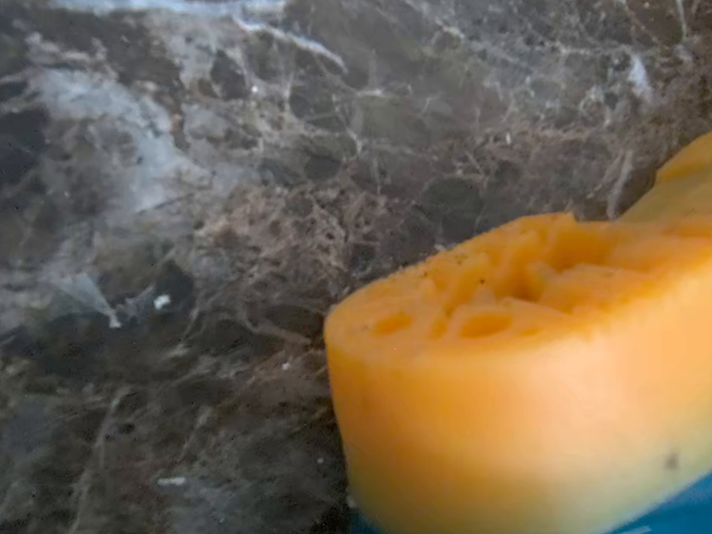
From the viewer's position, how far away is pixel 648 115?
0.164 meters

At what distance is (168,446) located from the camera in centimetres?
9.9

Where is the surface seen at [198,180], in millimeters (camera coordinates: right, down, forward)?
(-33, -16, 109)

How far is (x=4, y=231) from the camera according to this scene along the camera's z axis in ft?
0.309

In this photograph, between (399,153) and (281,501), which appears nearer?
(281,501)

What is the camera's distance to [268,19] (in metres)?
0.120

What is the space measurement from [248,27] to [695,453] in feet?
0.371

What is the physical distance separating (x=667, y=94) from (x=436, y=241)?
0.332 feet

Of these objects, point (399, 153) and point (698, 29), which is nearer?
point (399, 153)

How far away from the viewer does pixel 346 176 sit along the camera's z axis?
122mm

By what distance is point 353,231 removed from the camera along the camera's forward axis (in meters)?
0.120

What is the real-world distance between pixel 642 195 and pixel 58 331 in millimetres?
156

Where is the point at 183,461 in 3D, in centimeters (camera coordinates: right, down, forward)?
(-3.4, 3.6, 10.0)

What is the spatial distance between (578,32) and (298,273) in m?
0.112

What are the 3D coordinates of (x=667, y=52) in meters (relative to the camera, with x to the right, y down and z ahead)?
(0.101, -0.065, 0.172)

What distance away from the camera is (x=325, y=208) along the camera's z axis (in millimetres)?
118

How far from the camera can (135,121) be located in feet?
0.346

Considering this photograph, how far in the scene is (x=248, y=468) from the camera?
104 millimetres

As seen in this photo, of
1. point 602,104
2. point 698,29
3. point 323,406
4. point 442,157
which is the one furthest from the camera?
point 698,29

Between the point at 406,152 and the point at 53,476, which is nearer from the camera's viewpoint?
the point at 53,476

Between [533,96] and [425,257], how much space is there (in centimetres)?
5.7

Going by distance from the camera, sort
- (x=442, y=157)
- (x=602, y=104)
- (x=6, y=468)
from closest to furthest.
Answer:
(x=6, y=468) < (x=442, y=157) < (x=602, y=104)

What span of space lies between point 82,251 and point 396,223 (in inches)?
2.64
